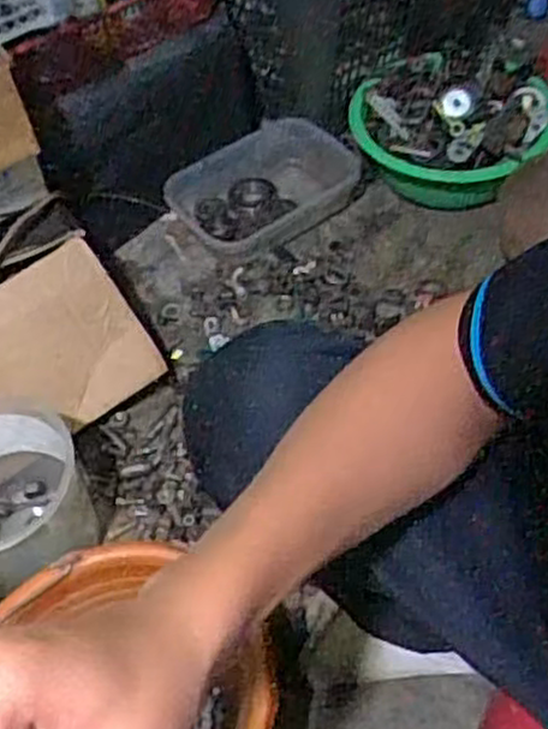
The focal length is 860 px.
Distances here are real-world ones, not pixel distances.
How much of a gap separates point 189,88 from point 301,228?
0.769ft

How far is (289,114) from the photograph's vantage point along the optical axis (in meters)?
1.205

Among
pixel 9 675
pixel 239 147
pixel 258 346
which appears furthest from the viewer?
pixel 239 147

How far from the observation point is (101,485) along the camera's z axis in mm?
944

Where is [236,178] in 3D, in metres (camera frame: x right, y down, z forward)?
(-0.052, -0.257, 1.181)

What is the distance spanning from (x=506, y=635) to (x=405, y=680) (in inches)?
13.86

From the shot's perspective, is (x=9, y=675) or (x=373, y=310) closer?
(x=9, y=675)

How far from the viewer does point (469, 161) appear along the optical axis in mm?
1061

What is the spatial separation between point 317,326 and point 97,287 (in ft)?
0.887

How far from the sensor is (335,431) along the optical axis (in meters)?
0.416

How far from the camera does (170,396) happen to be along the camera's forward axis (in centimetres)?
101.4

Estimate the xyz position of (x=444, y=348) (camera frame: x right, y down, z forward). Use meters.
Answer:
(0.088, -0.008, 0.444)

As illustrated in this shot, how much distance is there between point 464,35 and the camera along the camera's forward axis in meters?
1.275

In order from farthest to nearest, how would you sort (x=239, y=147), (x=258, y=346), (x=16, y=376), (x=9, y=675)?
(x=239, y=147) → (x=258, y=346) → (x=16, y=376) → (x=9, y=675)

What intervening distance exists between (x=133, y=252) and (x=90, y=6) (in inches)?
12.28

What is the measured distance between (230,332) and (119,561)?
15.25 inches

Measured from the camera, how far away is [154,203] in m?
1.156

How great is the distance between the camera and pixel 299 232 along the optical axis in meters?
1.138

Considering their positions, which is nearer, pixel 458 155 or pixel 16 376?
pixel 16 376

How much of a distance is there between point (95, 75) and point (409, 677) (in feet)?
2.448

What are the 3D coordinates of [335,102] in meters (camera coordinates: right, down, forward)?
(0.087, -0.369, 1.205)

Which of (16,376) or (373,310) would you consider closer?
(16,376)

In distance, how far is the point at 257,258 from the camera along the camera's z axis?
1102mm
